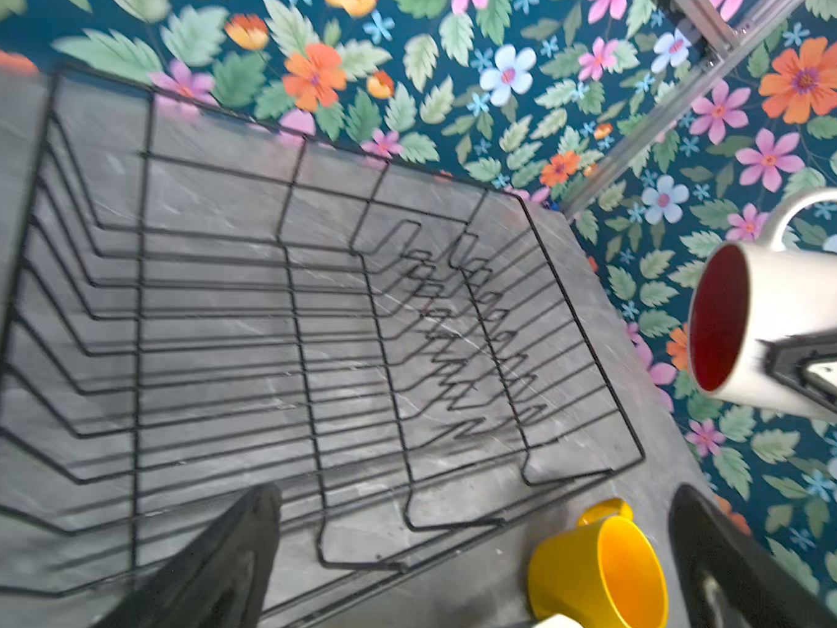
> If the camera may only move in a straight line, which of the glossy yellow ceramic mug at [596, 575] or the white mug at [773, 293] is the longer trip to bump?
The glossy yellow ceramic mug
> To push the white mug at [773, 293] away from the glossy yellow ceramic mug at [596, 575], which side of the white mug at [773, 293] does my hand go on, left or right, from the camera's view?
Left
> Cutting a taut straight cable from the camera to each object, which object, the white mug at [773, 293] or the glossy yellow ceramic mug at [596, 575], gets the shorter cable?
The white mug
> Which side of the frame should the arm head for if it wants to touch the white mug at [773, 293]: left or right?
Right
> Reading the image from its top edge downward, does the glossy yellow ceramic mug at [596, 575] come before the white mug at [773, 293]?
No
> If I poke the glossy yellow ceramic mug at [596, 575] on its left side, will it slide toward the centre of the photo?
No
